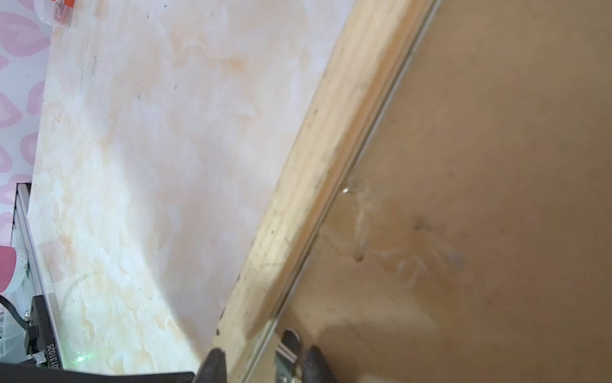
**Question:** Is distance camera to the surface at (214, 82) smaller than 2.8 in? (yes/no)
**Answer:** no

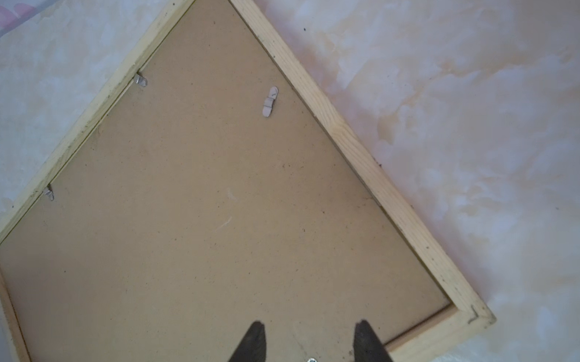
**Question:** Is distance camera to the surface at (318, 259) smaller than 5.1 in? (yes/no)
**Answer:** no

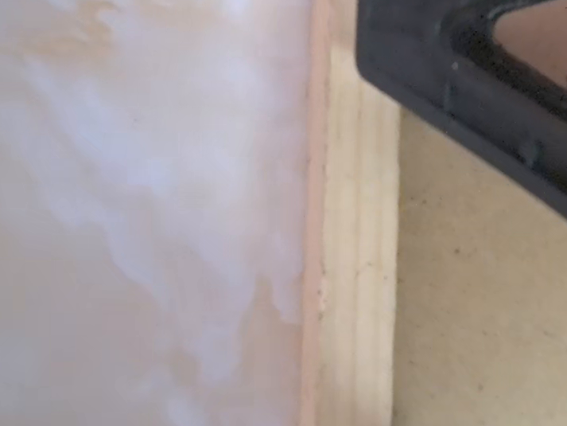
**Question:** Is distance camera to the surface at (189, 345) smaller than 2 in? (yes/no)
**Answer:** no

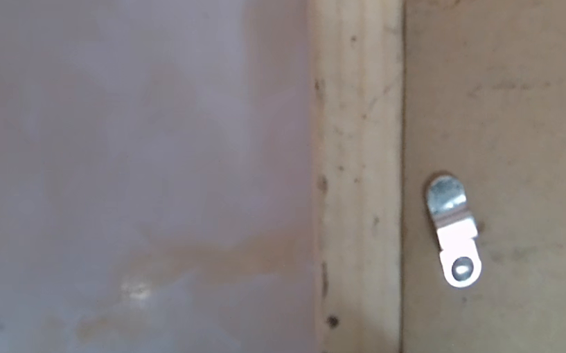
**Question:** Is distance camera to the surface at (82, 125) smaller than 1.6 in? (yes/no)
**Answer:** no

